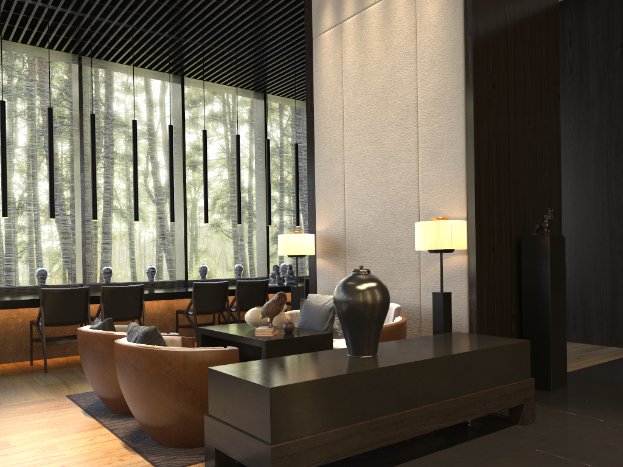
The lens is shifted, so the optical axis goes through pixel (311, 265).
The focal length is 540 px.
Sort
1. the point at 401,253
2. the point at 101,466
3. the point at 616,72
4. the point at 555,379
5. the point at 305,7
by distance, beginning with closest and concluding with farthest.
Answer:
the point at 101,466
the point at 555,379
the point at 401,253
the point at 305,7
the point at 616,72

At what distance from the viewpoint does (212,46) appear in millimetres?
7294

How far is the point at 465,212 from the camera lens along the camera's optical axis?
4.16 metres

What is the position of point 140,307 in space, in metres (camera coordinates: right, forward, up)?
(-1.89, 5.95, -0.46)

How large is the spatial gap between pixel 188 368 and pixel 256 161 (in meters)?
6.69

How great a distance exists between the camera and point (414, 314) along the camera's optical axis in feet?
15.1

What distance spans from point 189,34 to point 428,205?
429 cm

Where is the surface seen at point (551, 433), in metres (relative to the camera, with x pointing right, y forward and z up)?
(1.40, 3.15, -0.99)

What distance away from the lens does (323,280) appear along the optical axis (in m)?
5.60

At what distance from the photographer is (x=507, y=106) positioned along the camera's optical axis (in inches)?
170

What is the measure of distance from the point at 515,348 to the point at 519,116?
2124 mm

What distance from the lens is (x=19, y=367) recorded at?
5566 mm

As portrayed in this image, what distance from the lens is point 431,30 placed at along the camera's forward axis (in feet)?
14.4

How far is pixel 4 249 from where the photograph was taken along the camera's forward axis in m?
18.2

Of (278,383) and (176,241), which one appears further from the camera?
(176,241)

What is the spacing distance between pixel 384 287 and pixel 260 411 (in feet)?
3.24

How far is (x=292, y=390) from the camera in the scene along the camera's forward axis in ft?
7.53

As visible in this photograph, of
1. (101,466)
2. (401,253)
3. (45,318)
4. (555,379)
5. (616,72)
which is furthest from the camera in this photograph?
(616,72)

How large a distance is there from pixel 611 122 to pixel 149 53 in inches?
235

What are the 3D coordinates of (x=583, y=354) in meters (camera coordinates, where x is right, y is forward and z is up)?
(2.89, 5.73, -0.95)

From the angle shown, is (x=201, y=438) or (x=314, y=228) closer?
(x=201, y=438)

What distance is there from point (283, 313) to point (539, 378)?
2083mm

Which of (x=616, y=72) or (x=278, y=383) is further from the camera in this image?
(x=616, y=72)
